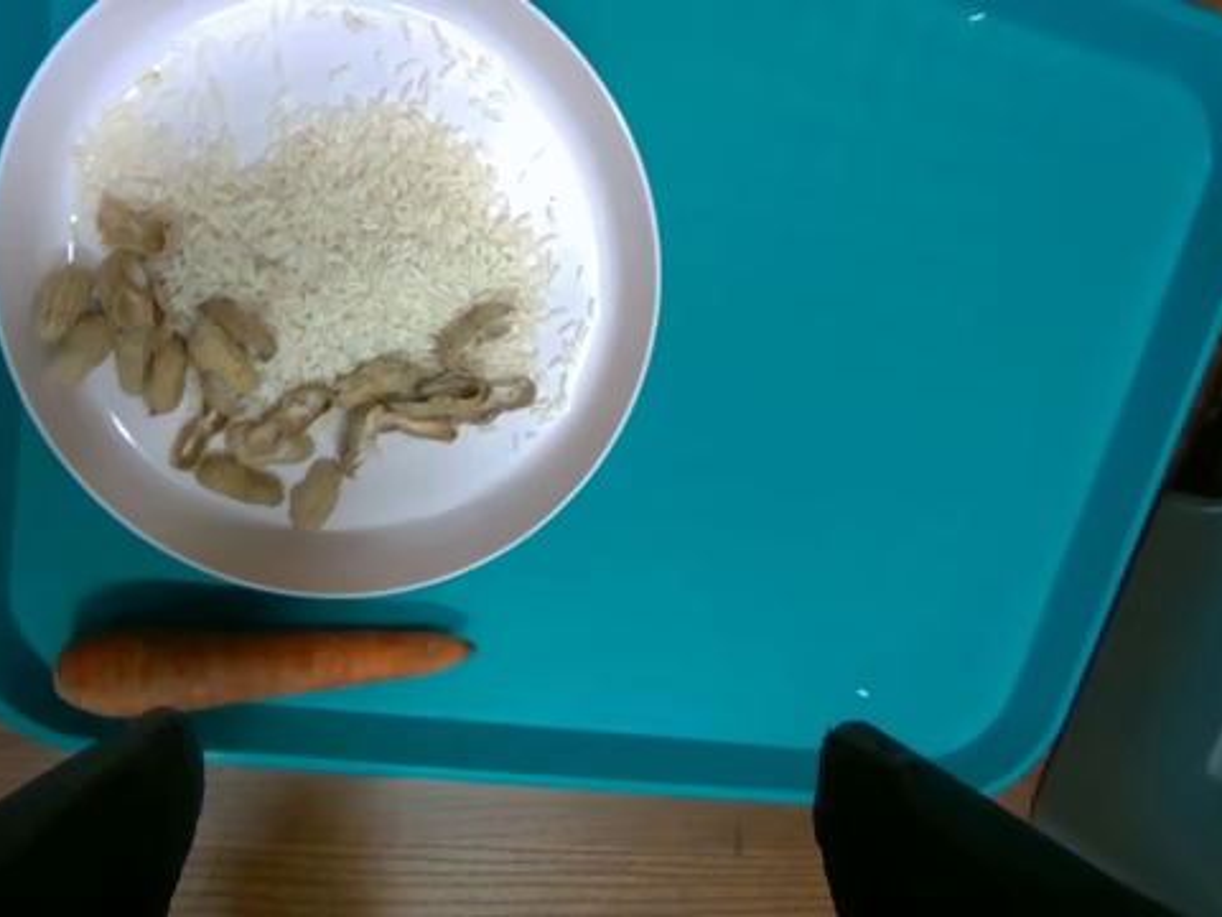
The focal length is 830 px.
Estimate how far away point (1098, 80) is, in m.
0.279
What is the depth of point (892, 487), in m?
0.308
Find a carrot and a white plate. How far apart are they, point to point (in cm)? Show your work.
Carrot: pixel (133, 671), depth ≈ 25.1 cm
White plate: pixel (444, 505), depth ≈ 27.3 cm
Gap in the image plane ≈ 10.5 cm
Depth gap = 27.3 − 25.1 = 2.2 cm
Total distance = √(gap in the image plane² + depth gap²) = √(10.5² + 2.2²) = 10.7 cm
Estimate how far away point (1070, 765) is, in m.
0.356
